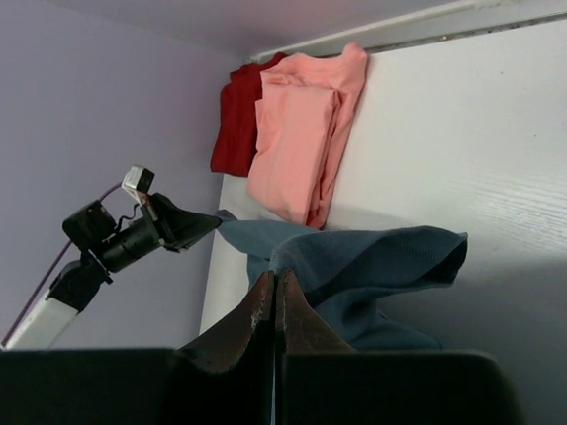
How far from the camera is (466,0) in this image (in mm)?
384

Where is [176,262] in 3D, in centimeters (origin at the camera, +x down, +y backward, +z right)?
(12.3, -96.6, -26.2)

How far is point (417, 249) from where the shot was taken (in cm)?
23.9

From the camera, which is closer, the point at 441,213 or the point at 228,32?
the point at 441,213

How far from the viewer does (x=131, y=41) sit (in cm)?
79.7

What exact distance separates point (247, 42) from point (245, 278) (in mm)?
454

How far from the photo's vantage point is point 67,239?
84.2 centimetres

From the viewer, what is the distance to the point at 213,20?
653mm

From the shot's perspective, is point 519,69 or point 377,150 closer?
point 519,69

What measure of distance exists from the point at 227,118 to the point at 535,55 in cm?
62.9

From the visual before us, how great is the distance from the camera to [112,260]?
644 mm

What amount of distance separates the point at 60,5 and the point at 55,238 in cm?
45.5

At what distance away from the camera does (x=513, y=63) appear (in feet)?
1.084

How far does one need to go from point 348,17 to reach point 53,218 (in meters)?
0.698

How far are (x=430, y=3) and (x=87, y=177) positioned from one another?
2.359 ft

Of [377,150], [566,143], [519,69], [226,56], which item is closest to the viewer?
[566,143]

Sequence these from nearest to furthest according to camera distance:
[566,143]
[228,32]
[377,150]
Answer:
[566,143] < [377,150] < [228,32]

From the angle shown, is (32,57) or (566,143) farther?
(32,57)

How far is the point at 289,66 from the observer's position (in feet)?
2.073

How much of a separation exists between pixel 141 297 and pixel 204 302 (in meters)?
0.152

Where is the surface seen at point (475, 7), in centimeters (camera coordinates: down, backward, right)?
(-20.0, -37.8, 18.7)

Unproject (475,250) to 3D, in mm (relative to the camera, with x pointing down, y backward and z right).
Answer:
(34, -341, 171)

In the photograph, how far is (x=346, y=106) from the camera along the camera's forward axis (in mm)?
502
